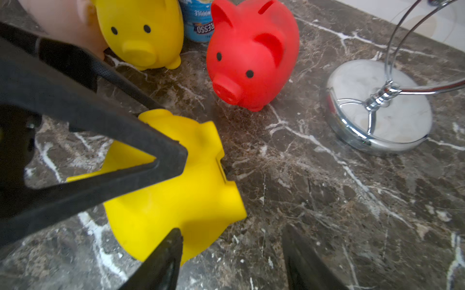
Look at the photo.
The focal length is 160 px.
Relative to where the hand is now, is the chrome stand located at <380, 117> left or right? Answer: Right.
What is the up/down distance the TCP must travel in the tool frame to align with the yellow piggy bank located at <141, 25> in centimetres? Answer: 11.8 centimeters up.
From the jaws, how far left or right is the red piggy bank located at <252, 51> in centimetres? Answer: 1.8 centimeters right.
Test item: indicate whether the blue-labelled soup can located at <199, 26> is located left or right of the gripper. Answer: Left.
Along the gripper's forward direction, how far do the fingertips have left to the chrome stand located at <380, 117> in centimetres? Answer: About 14.7 centimeters.
up or down in the cam view to aim at the red piggy bank located at <252, 51> Answer: Up.
